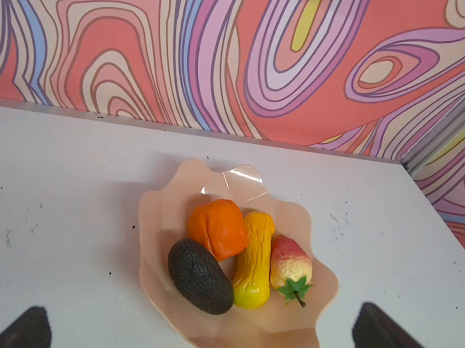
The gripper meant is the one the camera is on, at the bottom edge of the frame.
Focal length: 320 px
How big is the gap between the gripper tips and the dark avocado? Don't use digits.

twenty-six centimetres

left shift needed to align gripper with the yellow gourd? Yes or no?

no

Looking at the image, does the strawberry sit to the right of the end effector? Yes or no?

yes

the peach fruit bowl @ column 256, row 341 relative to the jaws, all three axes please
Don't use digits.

right: seven centimetres, down: twenty-four centimetres and forward: sixteen centimetres

